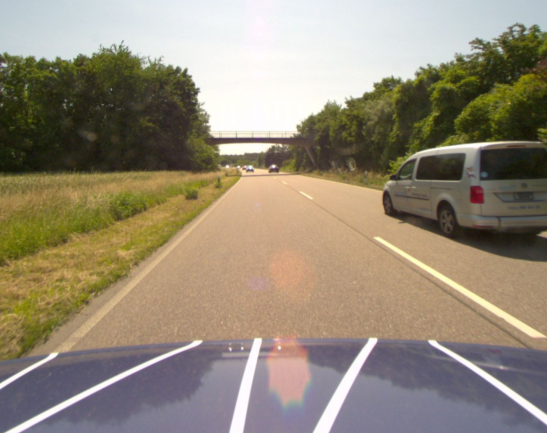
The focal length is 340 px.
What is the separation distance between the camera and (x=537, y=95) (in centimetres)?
1242

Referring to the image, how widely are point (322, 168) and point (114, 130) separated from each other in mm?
28429

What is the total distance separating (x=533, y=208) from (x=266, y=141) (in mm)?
50541

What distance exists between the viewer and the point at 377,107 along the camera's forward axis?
2886cm

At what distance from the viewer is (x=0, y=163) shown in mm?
35569

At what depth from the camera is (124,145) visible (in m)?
37.8

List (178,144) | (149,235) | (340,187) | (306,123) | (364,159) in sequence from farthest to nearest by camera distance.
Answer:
1. (306,123)
2. (178,144)
3. (364,159)
4. (340,187)
5. (149,235)

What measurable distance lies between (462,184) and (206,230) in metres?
5.87

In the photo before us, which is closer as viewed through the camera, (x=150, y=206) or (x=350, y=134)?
(x=150, y=206)

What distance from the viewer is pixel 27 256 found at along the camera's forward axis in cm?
608

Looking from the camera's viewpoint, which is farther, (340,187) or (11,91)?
(11,91)

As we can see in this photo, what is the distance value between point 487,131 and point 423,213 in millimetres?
10994

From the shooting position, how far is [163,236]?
7.82 meters

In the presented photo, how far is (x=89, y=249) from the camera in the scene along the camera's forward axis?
711 centimetres

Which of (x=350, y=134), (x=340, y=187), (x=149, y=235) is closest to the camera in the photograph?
(x=149, y=235)

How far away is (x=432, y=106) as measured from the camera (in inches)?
915

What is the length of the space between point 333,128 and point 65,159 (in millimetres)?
33777

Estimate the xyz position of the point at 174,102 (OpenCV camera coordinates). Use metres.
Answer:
(-13.30, -15.06, 42.97)

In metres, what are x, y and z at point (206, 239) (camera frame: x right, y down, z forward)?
(-1.58, 0.49, 7.93)

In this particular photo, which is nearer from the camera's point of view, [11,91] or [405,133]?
[405,133]

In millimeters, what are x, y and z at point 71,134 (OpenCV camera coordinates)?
(-25709, -10427, 41063)

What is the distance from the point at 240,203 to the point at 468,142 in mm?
11688

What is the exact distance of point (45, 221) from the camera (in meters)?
7.64
